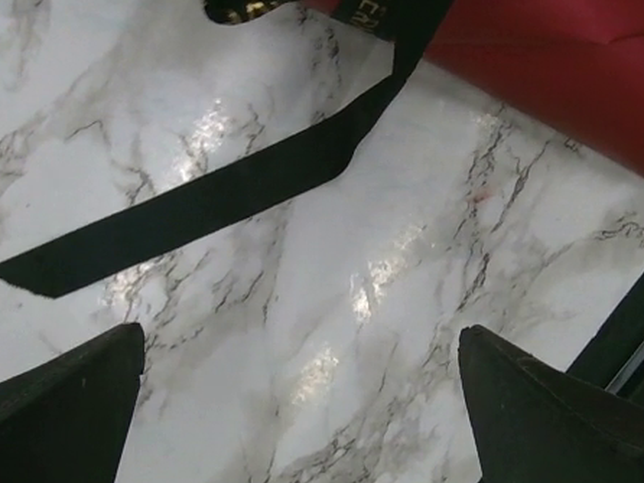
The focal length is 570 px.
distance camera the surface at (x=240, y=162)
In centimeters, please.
25.0
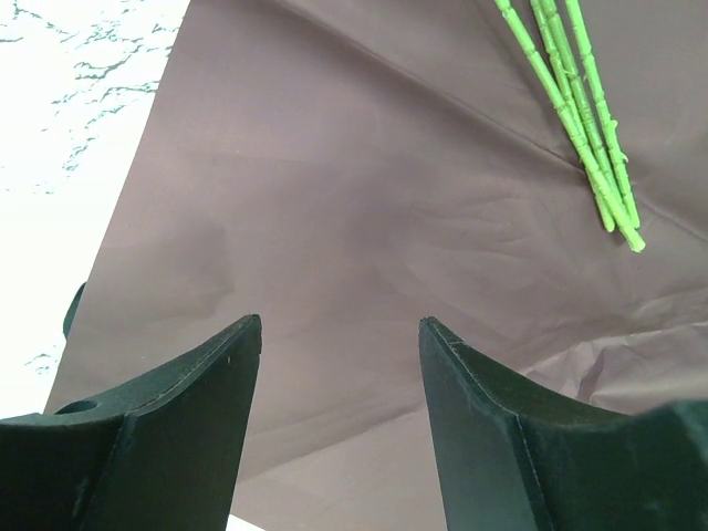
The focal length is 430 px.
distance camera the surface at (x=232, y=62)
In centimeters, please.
21.6
